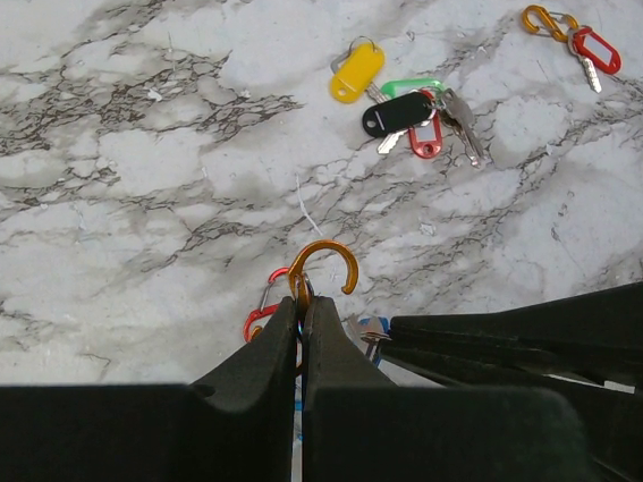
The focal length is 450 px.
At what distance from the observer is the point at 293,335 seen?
0.107m

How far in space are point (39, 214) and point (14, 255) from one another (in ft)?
0.083

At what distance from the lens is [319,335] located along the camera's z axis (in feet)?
0.344

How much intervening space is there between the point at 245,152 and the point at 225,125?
0.070ft

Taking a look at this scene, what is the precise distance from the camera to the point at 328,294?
0.890ft

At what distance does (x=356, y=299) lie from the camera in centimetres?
27.4

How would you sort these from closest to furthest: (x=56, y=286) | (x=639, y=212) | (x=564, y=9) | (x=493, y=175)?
(x=56, y=286), (x=493, y=175), (x=639, y=212), (x=564, y=9)

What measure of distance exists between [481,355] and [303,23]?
0.878 ft

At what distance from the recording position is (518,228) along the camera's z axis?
0.310 metres

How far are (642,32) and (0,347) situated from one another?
0.520 metres

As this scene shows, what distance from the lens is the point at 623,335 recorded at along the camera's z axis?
9.1 cm

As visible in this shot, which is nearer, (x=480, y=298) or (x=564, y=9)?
(x=480, y=298)

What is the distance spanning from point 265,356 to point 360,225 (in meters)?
0.199

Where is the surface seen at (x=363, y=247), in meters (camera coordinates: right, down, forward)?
(0.027, 0.004, 0.282)

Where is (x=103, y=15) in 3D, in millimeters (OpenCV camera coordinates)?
(-135, -140, 279)

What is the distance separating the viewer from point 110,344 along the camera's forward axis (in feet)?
0.789

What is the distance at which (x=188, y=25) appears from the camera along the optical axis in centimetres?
29.0

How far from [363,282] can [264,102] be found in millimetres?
132

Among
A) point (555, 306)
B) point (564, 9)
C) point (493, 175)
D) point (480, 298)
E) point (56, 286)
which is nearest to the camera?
point (555, 306)

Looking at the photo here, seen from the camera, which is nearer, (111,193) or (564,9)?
(111,193)

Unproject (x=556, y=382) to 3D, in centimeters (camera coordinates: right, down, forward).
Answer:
(5.4, 3.2, 9.9)

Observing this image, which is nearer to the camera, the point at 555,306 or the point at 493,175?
the point at 555,306

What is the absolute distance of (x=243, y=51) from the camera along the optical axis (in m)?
0.294
